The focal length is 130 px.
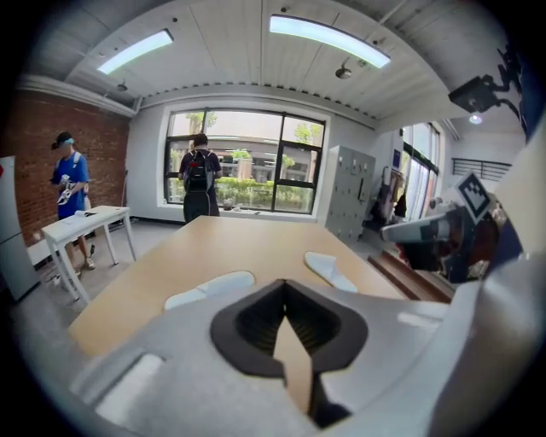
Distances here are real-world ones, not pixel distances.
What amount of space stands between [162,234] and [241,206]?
1.691 m

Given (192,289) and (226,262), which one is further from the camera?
(226,262)

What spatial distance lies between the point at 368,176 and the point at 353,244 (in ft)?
4.548

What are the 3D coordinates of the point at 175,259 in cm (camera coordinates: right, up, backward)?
(-40.2, -17.0, -40.7)

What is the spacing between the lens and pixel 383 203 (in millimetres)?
2401

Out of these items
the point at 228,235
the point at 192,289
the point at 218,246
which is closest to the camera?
the point at 192,289

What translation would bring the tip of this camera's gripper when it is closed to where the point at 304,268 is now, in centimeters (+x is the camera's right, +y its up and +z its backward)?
(9.3, -15.3, -36.2)

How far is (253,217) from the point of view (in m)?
2.473

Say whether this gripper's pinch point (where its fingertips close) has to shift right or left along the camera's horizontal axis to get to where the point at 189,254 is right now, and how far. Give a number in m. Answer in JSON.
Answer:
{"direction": "left", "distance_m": 0.373}

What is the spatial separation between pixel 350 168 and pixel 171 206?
3582 mm

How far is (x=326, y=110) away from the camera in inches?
80.34

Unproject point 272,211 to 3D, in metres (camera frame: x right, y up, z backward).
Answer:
(-0.121, 0.095, -2.740)

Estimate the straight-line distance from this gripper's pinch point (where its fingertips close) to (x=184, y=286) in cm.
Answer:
37.7

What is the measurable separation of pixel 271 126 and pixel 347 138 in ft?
5.304

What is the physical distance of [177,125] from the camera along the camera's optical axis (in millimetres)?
1993

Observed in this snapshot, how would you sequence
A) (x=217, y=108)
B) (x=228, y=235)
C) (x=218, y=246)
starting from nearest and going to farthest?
1. (x=218, y=246)
2. (x=228, y=235)
3. (x=217, y=108)

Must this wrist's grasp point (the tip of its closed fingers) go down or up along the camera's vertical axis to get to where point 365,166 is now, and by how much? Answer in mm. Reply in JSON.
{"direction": "up", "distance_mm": 977}

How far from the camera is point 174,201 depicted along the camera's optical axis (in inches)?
95.99

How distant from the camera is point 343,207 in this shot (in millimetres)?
2199

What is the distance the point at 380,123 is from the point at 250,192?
3330mm

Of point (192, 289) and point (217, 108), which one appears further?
point (217, 108)

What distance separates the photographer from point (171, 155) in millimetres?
2150

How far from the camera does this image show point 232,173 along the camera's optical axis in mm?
2505

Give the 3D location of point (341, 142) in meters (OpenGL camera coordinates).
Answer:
(1.322, 1.519, -2.304)

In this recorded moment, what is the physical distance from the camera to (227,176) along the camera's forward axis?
2504mm

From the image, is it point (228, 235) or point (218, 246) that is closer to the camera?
point (218, 246)

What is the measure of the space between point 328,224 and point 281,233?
1.738 metres
